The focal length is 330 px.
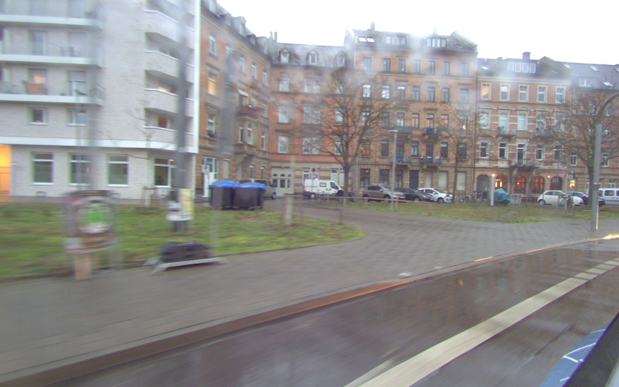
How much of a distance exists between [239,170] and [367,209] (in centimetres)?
1941

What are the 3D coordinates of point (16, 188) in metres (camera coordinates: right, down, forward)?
(-22.28, -0.37, 25.11)

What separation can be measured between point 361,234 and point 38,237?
8282 millimetres

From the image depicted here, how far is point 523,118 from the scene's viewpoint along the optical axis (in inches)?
1722

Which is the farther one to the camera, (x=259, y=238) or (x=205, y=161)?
(x=205, y=161)

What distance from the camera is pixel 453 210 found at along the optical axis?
2088 centimetres

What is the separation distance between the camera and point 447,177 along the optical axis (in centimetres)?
4299

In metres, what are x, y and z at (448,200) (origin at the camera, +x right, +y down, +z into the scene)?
(12.24, 0.60, 29.55)

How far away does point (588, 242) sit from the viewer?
1045 cm

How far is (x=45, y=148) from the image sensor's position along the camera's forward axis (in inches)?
992

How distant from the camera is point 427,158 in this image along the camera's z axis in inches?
1628

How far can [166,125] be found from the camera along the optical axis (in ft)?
90.3

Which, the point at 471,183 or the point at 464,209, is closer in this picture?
the point at 464,209

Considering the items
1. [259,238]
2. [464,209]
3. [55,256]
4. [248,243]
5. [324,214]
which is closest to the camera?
[55,256]

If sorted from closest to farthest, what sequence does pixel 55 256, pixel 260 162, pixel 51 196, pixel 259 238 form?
pixel 55 256 < pixel 259 238 < pixel 51 196 < pixel 260 162

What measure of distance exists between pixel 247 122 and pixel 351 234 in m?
26.3

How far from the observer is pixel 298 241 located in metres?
8.43

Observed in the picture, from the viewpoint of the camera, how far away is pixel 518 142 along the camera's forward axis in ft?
143

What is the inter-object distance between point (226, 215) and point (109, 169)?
1726cm

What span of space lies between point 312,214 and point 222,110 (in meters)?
10.6

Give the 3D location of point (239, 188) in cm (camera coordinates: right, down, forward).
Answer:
(-373, -25, 1772)

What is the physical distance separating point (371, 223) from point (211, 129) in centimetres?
2288
